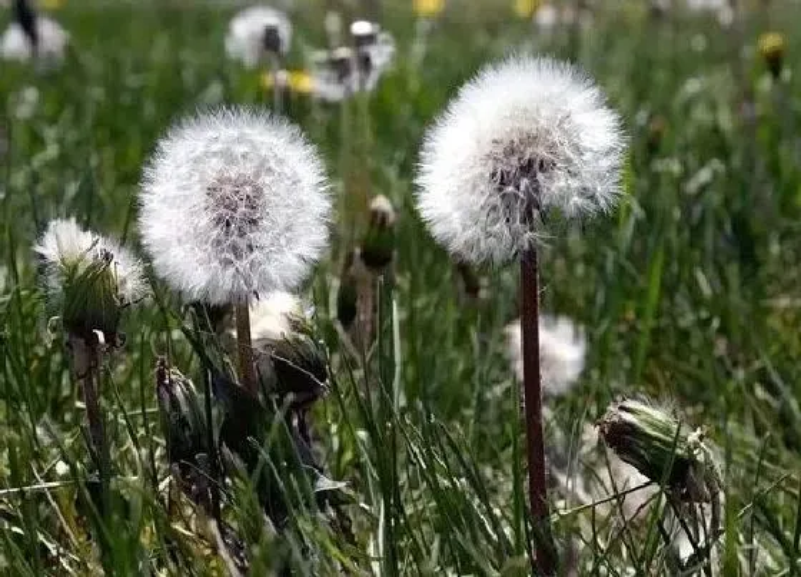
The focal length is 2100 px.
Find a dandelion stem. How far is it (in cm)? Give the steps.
Pixel: (535, 411)
Edge pixels: (527, 251), (544, 574)
Span in the image = sqrt((544 - 527)^2 + (574 - 251)^2) = 323 px
True span ≈ 6.3 cm
Distance from the camera = focal length * true span / span in the image = 2100 * 6.3 / 323 = 41.0 cm
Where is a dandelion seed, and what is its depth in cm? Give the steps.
Pixel: (518, 158)
Edge pixels: (429, 228), (600, 90)
Span in the image = sqrt((600 - 429)^2 + (228 - 90)^2) = 220 px
True span ≈ 4.4 cm
Distance from the camera = focal length * true span / span in the image = 2100 * 4.4 / 220 = 42.0 cm
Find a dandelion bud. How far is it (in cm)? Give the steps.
Pixel: (183, 431)
Edge pixels: (165, 360), (199, 501)
Span in the image = sqrt((199 - 165)^2 + (501 - 360)^2) = 145 px
True span ≈ 2.9 cm
Distance from the camera = focal length * true span / span in the image = 2100 * 2.9 / 145 = 42.0 cm
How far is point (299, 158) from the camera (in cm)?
44.4
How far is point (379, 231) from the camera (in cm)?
55.7
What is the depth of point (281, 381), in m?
0.446
